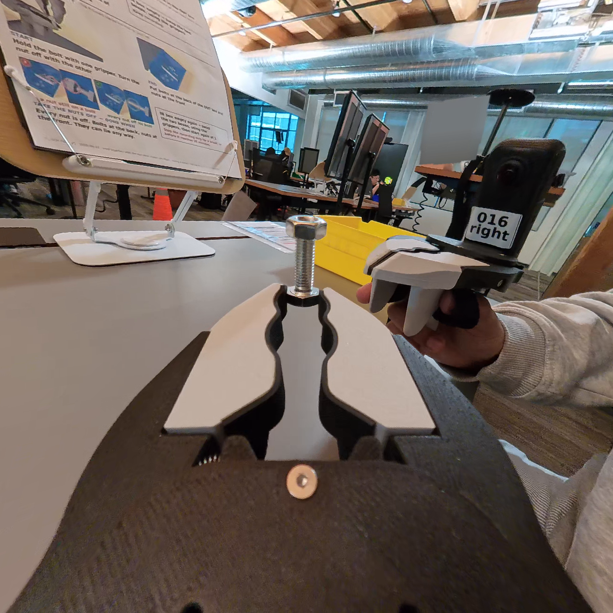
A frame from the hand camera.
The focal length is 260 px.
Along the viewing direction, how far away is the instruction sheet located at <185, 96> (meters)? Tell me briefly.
The distance between the lens and the instruction sheet located at <185, 96> is 0.405 meters.

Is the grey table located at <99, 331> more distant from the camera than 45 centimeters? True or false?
false

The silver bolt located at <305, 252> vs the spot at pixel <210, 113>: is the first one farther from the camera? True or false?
false

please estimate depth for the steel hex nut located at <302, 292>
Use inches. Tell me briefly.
Along the camera's viewing axis, the steel hex nut located at <302, 292> is 5.1 inches out.

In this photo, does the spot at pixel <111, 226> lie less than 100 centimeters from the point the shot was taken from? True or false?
true

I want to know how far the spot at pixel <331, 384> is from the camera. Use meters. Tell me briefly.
Measured from the camera, the spot at pixel <331, 384> is 0.074 meters away.

